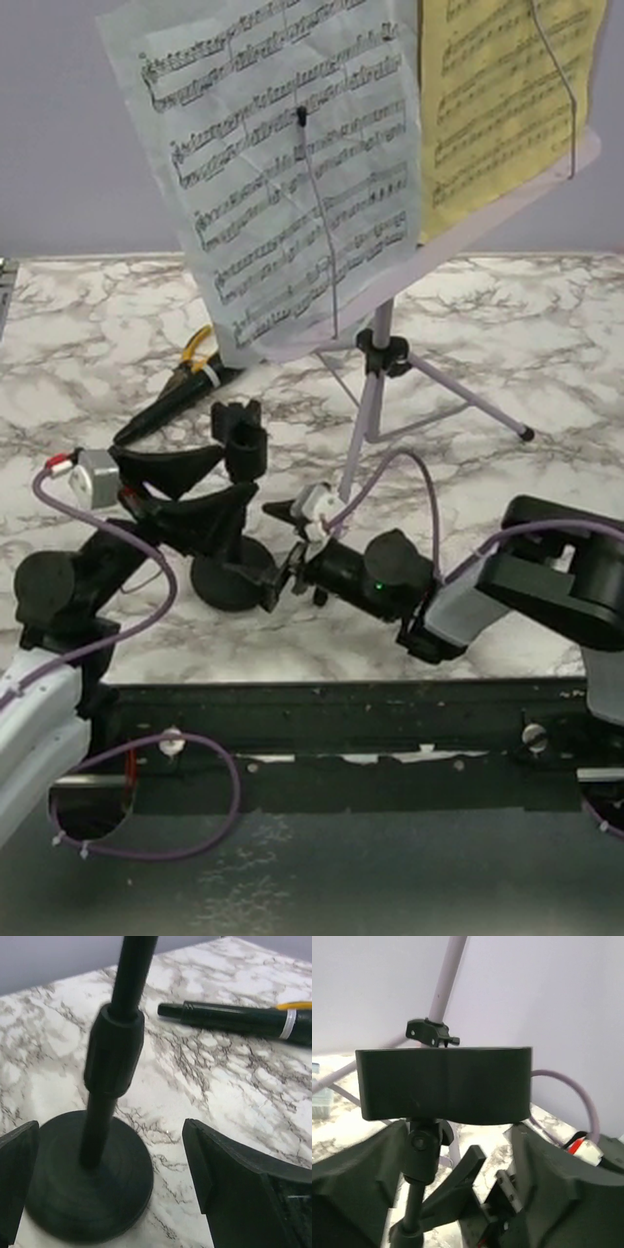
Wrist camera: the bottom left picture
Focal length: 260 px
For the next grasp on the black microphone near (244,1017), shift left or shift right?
right
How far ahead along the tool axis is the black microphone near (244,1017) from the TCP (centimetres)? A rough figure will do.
21
